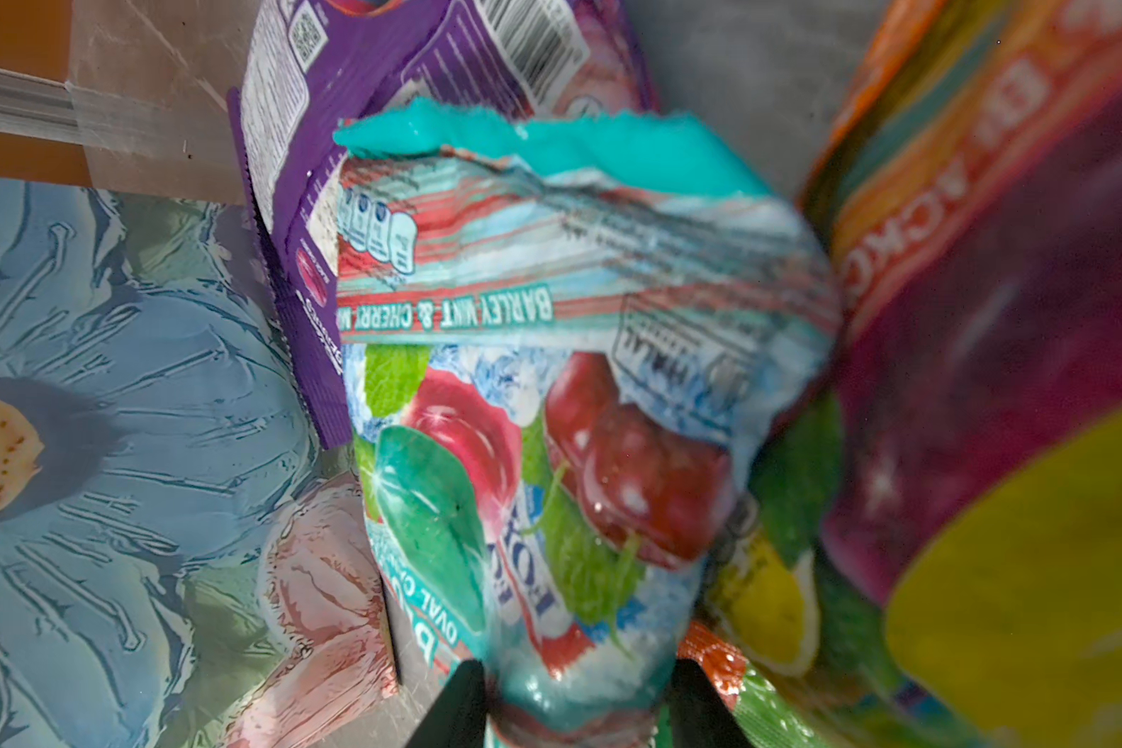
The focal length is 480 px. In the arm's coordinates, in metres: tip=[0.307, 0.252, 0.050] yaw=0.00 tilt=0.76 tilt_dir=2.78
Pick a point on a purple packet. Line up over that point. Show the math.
Purple packet: pixel (344, 59)
Spot straight below the gripper: (571, 684)
Gap right in the picture ≈ -0.084 m
Gap up in the picture ≈ 0.127 m
Picture right, in the arm's axes = (cos(yaw), sin(yaw)) = (cos(0.00), sin(0.00)) = (1.000, 0.000)
Picture up, in the arm's axes = (-sin(yaw), cos(yaw)) = (0.000, 1.000)
Move = gap right · picture right + gap up · picture up = -0.084 · (1.000, 0.000) + 0.127 · (0.000, 1.000) = (-0.084, 0.127) m
New position = tip + move = (0.307, 0.252) + (-0.084, 0.127) = (0.223, 0.379) m
Length of the move = √((-0.084)² + 0.127²) = 0.152 m
Already lined up (within 0.02 m)? 0.152 ≥ 0.02, so no
